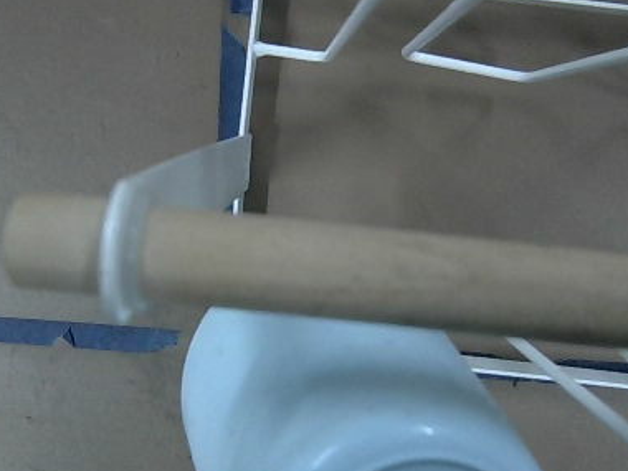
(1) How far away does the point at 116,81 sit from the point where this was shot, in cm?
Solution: 27.0 cm.
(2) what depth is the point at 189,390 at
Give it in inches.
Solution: 7.1 in.
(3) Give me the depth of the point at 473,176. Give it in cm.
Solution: 27.0 cm.
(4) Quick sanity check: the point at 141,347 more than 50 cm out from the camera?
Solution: No.
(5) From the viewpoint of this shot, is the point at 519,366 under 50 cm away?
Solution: Yes.
